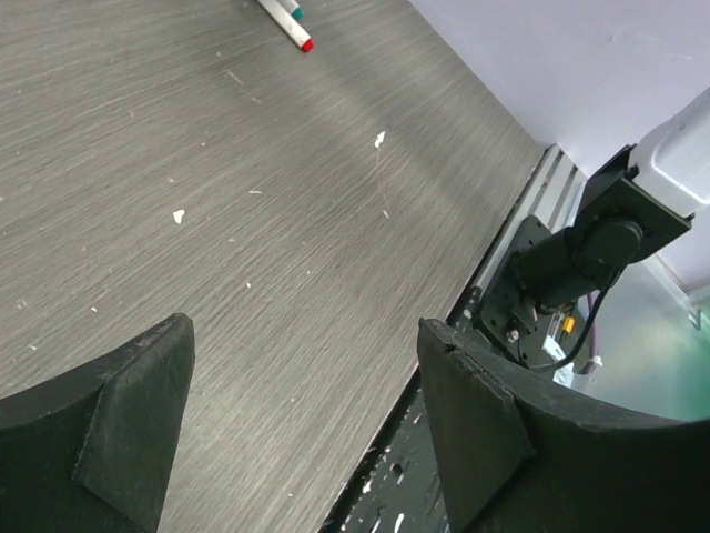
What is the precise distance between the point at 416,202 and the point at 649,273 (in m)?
0.410

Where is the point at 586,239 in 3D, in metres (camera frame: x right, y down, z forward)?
(0.184, -0.022, 0.399)

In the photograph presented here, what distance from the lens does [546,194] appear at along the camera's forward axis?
61.7 centimetres

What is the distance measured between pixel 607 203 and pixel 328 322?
0.765 ft

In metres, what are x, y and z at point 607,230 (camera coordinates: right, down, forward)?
(0.191, -0.027, 0.381)

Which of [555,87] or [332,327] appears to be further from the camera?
[555,87]

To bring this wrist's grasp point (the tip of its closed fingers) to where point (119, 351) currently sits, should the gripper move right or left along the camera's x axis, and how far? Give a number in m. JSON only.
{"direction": "left", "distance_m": 0.039}

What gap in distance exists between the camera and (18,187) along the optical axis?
248 millimetres

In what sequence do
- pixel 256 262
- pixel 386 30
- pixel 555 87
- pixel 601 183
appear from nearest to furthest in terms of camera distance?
pixel 256 262
pixel 601 183
pixel 386 30
pixel 555 87

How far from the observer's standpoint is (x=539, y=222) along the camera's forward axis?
0.551 m

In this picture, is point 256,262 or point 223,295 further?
point 256,262

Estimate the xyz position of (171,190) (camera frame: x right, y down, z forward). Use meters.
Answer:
(-0.120, -0.050, 0.305)

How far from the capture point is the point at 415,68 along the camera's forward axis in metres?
0.576

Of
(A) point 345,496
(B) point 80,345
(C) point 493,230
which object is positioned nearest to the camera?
(B) point 80,345

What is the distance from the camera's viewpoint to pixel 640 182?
367 mm

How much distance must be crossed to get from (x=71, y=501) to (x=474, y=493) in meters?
0.076

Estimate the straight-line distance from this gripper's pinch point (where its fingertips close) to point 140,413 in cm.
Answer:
5.9

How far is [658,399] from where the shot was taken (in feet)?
1.766

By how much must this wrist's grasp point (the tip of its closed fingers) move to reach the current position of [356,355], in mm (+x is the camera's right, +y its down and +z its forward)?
(16, 43, 184)

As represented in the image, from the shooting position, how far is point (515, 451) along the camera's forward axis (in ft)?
0.265

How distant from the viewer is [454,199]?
19.49 inches

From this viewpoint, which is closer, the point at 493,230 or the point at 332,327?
the point at 332,327

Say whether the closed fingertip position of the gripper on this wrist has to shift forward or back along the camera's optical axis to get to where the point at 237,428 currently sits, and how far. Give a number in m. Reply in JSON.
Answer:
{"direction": "forward", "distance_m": 0.113}

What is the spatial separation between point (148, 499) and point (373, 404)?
22.9 cm

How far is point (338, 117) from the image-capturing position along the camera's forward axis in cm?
44.6

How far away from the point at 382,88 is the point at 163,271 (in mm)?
336

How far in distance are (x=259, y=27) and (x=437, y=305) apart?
0.990 feet
